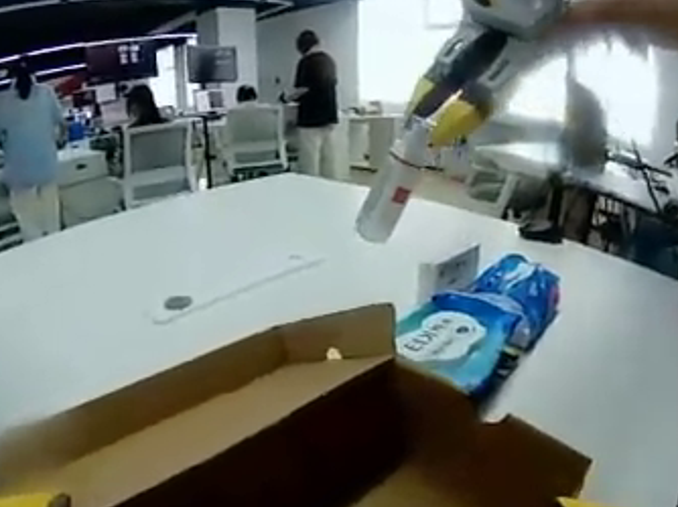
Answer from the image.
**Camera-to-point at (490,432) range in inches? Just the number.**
9.3

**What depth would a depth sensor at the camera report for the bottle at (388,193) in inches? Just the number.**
14.6

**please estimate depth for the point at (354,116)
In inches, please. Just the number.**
173.7

